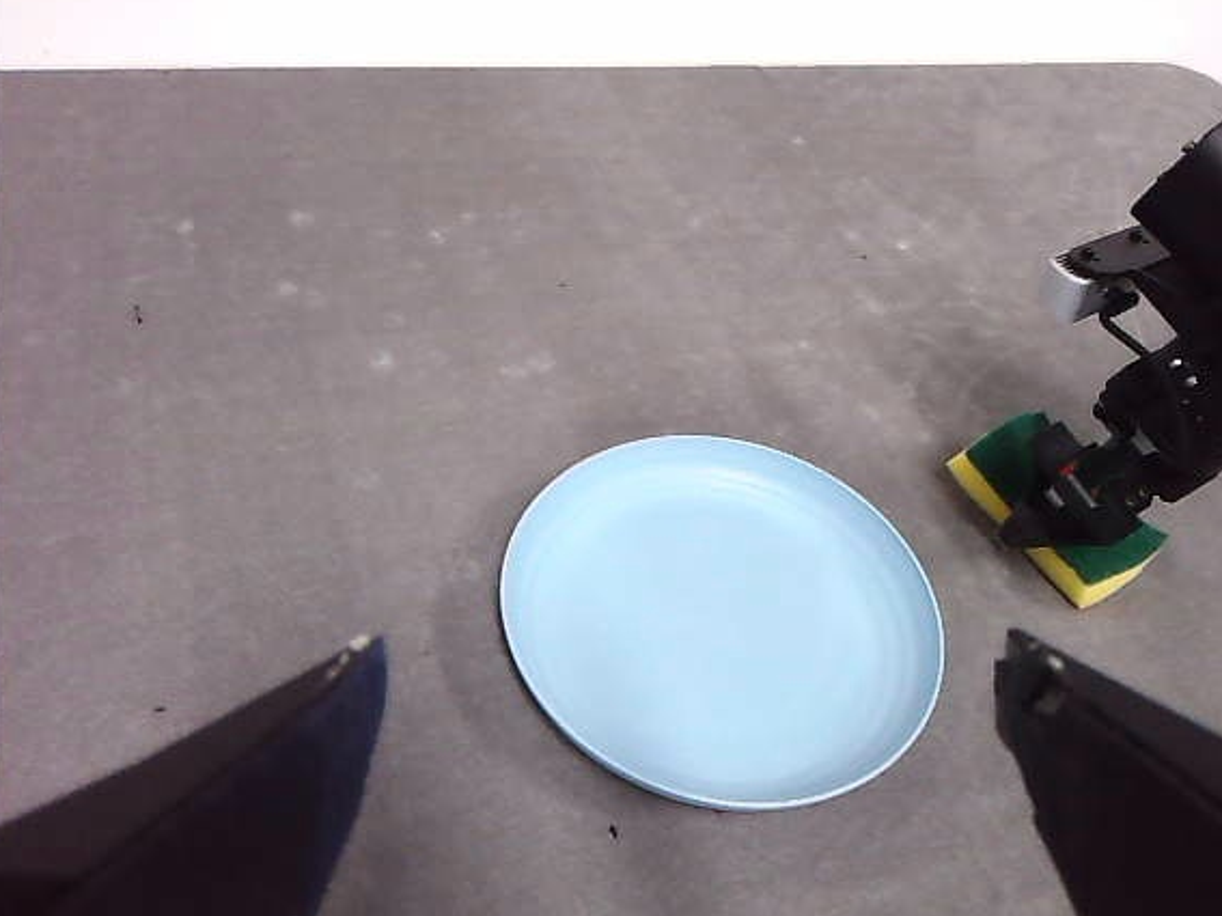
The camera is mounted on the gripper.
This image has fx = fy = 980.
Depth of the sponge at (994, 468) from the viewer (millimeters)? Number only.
521
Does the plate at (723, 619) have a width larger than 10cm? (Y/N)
Y
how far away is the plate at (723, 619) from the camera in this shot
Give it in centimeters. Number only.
45.3
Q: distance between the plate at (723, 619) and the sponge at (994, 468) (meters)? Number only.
0.176
